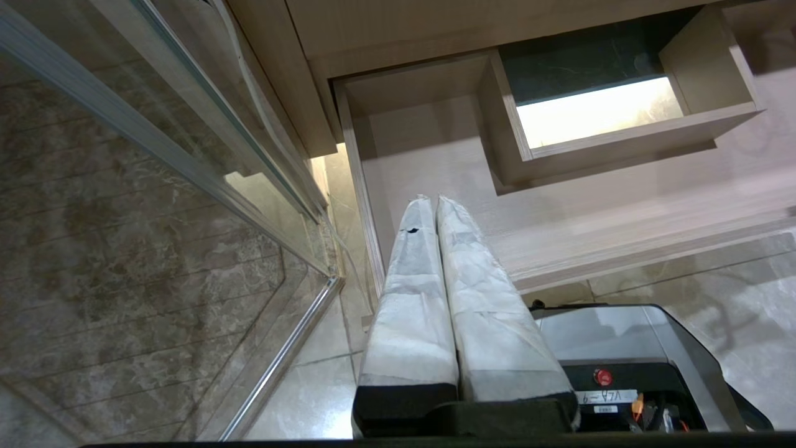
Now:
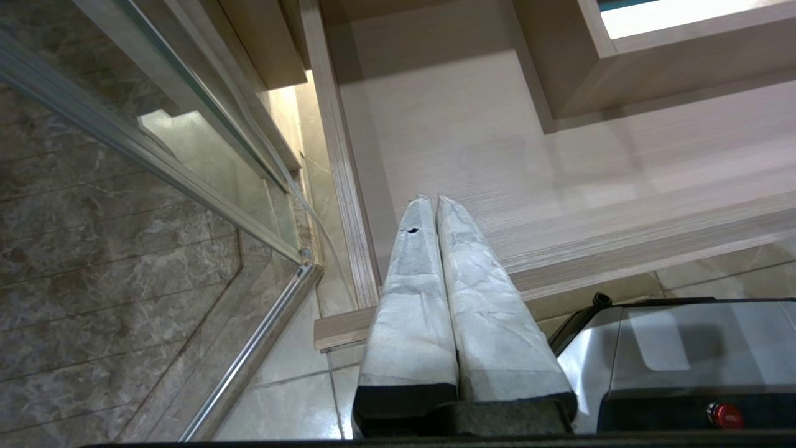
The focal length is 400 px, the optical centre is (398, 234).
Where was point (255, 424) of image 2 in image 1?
[297, 392]
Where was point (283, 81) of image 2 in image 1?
[321, 152]
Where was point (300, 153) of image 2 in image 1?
[326, 193]
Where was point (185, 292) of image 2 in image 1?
[243, 296]
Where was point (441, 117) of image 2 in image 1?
[430, 183]
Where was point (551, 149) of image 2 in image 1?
[502, 205]
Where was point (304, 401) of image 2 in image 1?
[332, 376]
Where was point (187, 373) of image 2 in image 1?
[247, 355]
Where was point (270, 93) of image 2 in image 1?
[311, 160]
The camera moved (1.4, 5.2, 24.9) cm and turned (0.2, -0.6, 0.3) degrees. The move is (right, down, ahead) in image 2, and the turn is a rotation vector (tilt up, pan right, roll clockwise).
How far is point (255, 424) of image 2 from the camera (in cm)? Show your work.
In image 1: (297, 392)
Lens distortion: small
Without the rotation = (297, 392) rotated by (-0.2, 0.6, -0.3) degrees = (302, 394)
Shift in x = 302 - 255 = 47 px
Pixels from centre = 302 - 398 = -96 px
Depth = (focal length * move right - pixels from centre * move ahead) / shift = (400 * 1.4 - (-96) * 24.9) / 47 = (560 - (-2390.4)) / 47 = 2950.4 / 47 = 62.8 cm
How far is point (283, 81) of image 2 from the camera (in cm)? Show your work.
In image 1: (321, 152)
Lens distortion: small
Without the rotation = (321, 152) rotated by (-0.2, 0.6, -0.3) degrees = (325, 154)
Shift in y = 154 - 81 = 73 px
Pixels from centre = 154 - 234 = -80 px
Depth = (focal length * move down - pixels from centre * move ahead) / shift = (400 * 5.2 - (-80) * 24.9) / 73 = (2080 - (-1992)) / 73 = 4072 / 73 = 55.8 cm
